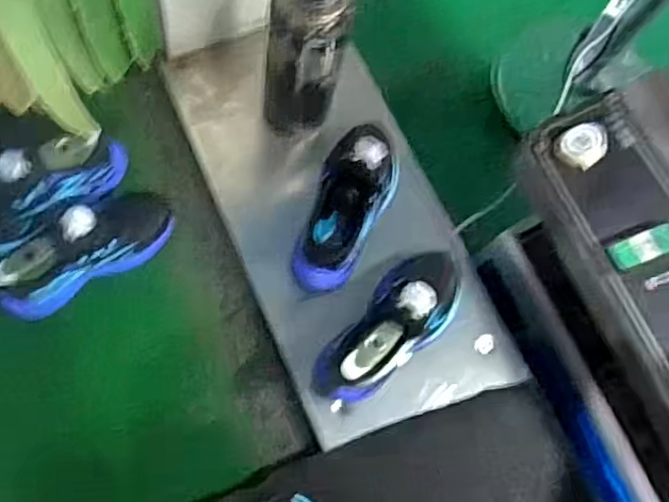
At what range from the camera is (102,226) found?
0.66 meters

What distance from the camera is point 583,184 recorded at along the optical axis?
677mm

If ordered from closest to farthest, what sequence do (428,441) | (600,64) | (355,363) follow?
(355,363), (428,441), (600,64)

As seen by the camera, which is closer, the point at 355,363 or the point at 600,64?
the point at 355,363

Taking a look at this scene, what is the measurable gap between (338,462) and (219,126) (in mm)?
408

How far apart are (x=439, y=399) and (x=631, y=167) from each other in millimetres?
295

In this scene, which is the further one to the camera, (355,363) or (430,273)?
(430,273)

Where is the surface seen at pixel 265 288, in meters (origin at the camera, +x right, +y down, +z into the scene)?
(-0.082, 0.044, 0.754)

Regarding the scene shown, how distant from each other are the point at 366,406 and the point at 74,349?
33.9 cm

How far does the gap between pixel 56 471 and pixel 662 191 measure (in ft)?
2.19

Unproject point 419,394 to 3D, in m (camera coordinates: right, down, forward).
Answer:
(0.087, 0.155, 0.724)

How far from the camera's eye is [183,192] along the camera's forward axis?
76.8 centimetres

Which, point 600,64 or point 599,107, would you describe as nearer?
point 599,107

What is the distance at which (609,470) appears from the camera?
0.84 meters

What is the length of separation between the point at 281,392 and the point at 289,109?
0.32 metres

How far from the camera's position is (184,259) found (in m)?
0.76

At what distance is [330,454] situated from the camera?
2.250 feet

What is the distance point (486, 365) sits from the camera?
0.74m

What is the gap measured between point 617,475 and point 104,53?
2.577ft

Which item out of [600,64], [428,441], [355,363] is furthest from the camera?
[600,64]

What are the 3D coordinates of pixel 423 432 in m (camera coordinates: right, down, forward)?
(0.089, 0.190, 0.707)

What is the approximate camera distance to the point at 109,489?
66.3 cm

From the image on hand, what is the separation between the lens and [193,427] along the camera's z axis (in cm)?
69.7
